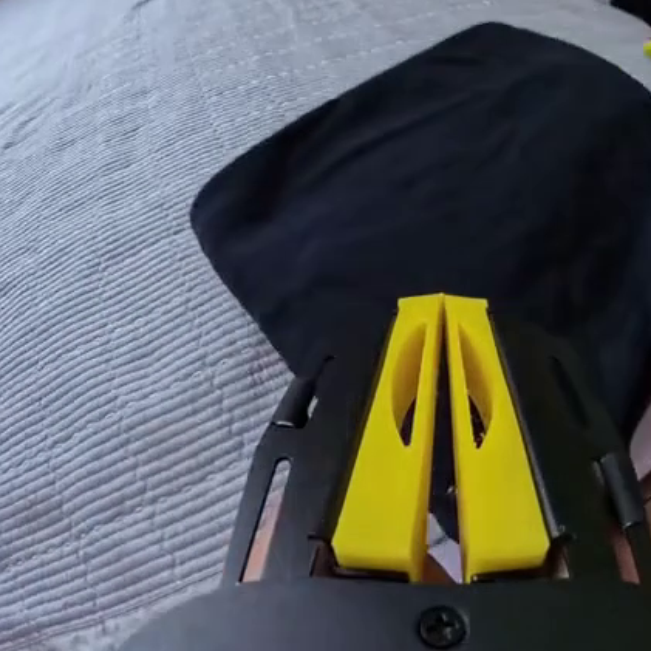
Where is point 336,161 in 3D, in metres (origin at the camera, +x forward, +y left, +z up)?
(0.333, -0.005, 0.129)

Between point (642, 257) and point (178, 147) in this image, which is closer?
point (642, 257)

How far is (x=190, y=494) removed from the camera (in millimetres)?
310

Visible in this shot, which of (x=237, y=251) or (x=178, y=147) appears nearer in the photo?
(x=237, y=251)

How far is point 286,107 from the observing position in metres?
0.519

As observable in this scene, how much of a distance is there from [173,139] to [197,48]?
268 mm

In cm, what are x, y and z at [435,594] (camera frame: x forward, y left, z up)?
(5.2, -1.3, -3.7)

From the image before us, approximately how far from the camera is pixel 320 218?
0.316 m

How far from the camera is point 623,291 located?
250 millimetres

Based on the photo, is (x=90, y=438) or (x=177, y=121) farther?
(x=177, y=121)

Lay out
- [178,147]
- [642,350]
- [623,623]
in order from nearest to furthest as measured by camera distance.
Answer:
[623,623], [642,350], [178,147]

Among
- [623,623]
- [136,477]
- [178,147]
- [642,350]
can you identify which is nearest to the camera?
[623,623]

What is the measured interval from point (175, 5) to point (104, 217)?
660 millimetres

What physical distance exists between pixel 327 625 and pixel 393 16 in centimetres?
80.4

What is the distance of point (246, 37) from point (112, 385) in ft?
1.964

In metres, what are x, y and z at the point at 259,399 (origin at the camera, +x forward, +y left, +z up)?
(0.333, 0.051, -0.056)

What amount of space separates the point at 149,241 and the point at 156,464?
0.219m

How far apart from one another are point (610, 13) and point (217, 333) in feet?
2.874

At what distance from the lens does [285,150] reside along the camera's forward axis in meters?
0.345

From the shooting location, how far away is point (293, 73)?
1.841ft

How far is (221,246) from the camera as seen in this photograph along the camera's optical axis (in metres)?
0.338

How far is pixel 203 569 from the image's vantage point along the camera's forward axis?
28.4 cm

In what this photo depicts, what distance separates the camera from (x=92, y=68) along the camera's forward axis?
0.695m
